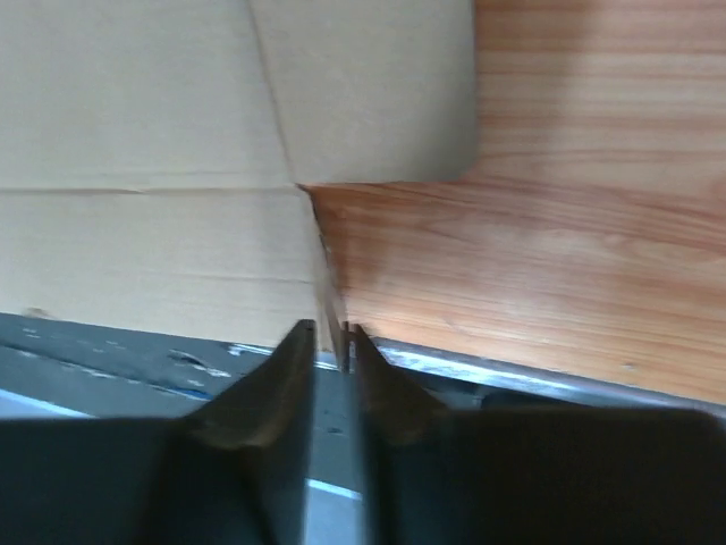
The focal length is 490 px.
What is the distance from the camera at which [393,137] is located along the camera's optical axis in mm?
126

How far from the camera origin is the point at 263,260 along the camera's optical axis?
167mm

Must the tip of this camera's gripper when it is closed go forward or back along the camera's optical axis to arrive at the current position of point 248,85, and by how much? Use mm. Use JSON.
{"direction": "back", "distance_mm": 23}

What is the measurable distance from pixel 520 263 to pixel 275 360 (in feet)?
0.25

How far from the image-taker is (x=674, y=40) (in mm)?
98

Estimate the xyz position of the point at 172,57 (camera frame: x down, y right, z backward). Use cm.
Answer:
(-5.7, -5.1, -12.6)

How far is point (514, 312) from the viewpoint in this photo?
15.6cm

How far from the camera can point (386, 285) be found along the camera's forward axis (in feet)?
0.53

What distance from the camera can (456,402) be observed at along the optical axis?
0.620 ft

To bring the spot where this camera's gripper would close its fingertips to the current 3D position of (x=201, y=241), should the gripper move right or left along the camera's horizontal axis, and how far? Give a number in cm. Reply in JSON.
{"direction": "left", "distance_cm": 4.3}

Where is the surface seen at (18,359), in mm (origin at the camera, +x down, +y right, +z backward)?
(50, -200, -269)

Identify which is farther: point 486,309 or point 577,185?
point 486,309

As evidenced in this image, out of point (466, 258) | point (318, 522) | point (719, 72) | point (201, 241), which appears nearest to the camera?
point (719, 72)

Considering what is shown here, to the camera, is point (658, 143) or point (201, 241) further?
point (201, 241)

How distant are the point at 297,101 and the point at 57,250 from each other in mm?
132

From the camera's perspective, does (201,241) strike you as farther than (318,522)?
No

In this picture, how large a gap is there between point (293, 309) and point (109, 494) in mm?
149

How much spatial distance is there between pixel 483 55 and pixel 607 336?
0.09 metres

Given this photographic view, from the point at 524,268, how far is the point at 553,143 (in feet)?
0.13

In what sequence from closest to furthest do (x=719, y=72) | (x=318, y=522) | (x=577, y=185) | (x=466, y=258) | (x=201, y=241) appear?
(x=719, y=72), (x=577, y=185), (x=466, y=258), (x=201, y=241), (x=318, y=522)

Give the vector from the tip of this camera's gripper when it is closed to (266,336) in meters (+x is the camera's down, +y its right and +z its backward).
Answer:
(0.008, -0.024, -0.044)

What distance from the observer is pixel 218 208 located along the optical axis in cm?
15.7

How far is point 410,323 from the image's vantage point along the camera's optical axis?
17.1 cm

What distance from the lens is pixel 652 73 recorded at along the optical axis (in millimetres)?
103

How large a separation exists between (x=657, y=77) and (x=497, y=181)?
0.04 meters

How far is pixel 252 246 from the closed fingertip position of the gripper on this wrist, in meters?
0.04

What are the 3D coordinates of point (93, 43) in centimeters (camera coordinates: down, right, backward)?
(-6.3, -7.5, -12.9)
